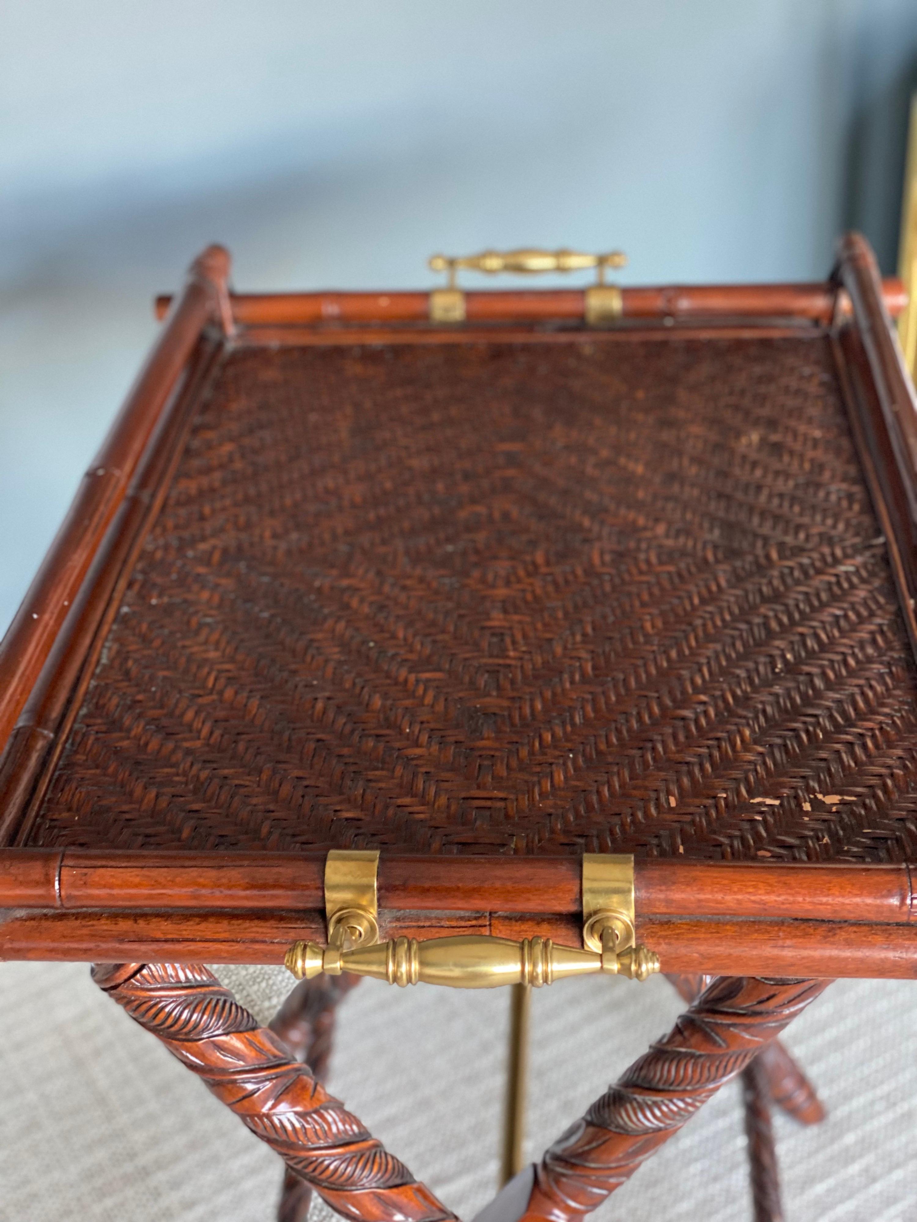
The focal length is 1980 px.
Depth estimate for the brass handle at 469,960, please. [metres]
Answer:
Its depth is about 0.732 m.
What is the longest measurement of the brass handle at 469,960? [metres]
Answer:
That's around 0.138 m.
